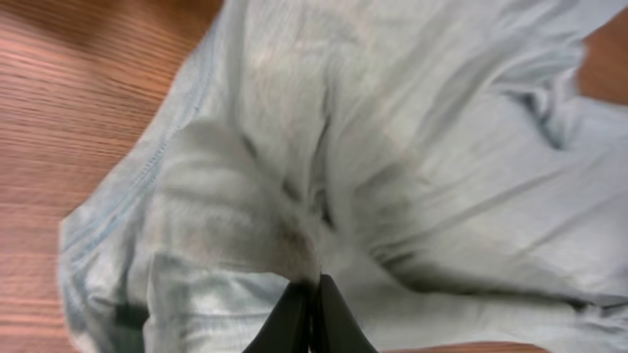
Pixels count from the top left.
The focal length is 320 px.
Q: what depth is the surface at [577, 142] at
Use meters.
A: 0.296 m.
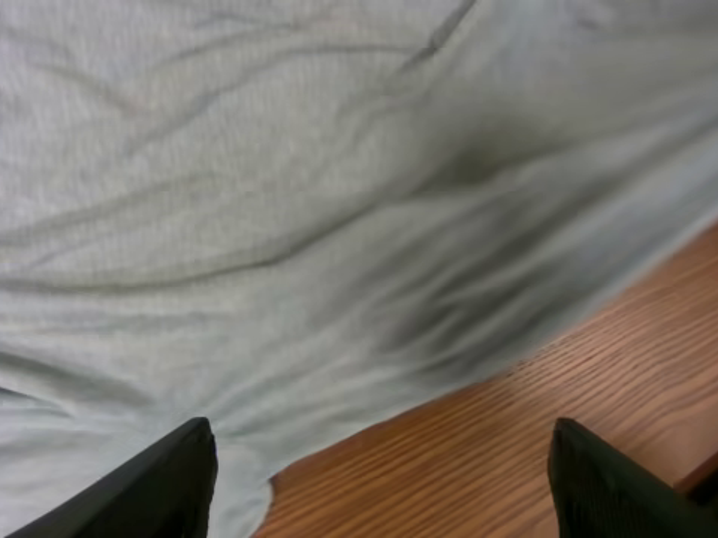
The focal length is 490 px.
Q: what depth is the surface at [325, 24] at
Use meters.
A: 0.252 m.
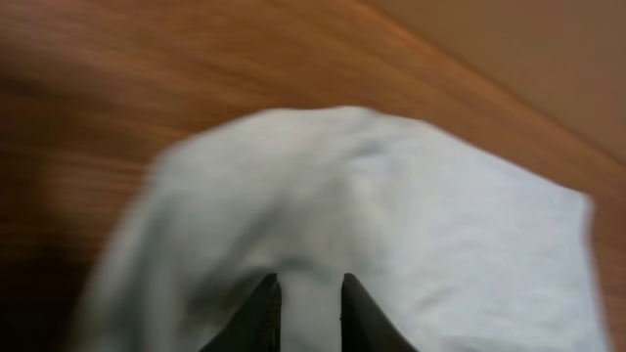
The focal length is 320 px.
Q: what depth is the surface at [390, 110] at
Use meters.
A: 0.166 m.
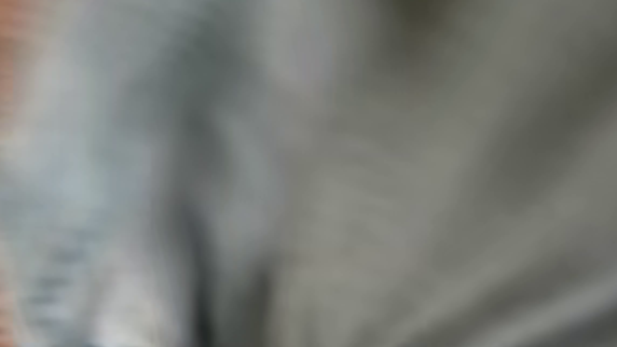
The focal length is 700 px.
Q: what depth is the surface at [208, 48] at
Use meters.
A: 0.108 m.
